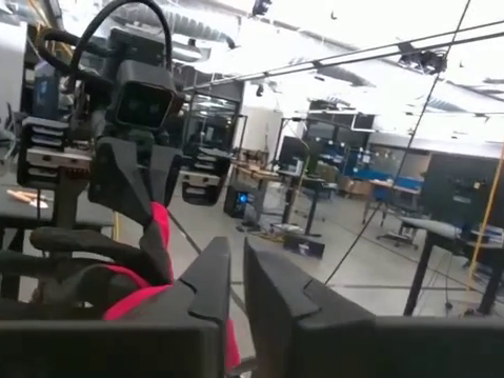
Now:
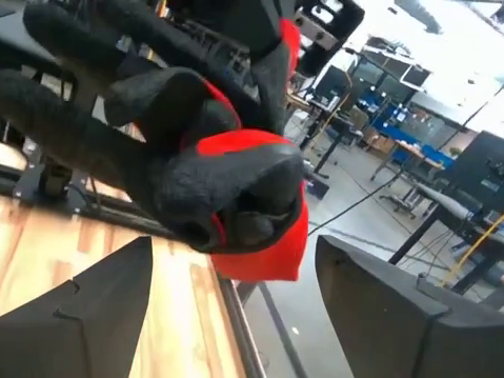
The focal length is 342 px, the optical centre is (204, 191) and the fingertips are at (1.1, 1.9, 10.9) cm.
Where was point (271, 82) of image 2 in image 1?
[151, 249]
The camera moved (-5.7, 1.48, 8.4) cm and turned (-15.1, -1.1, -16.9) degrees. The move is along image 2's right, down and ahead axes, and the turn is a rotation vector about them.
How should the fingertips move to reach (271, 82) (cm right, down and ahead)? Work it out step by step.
Same point in image 1: (151, 249)
Lens distortion: small
Without the rotation = (151, 249) rotated by (15.1, 1.1, 16.9) degrees = (157, 143)
Shift in x = 157 − 271 = -114 px
Pixels from centre = 157 − 204 = -47 px
Depth = (focal length × move right − pixels from centre × move ahead) / shift = (342 × (-5.7) − (-47) × 8.4) / (-114) = (-1949.4 − (-394.8)) / (-114) = -1554.6 / (-114) = 13.6 cm
Right of the camera = (x − centre x) × depth / focal length = (271 − 204) × 13.6 / 342 = 2.7 cm
Down from the camera = (y − centre y) × depth / focal length = (82 − 191) × 13.6 / 342 = -4.3 cm
From the fingertips = (right, down, depth) − fingertips = (2.7, -4.3, 13.6) − (1.1, 1.9, 10.9) = (1.6, -6.2, 2.7) cm
Is that point where the fingertips would close? no
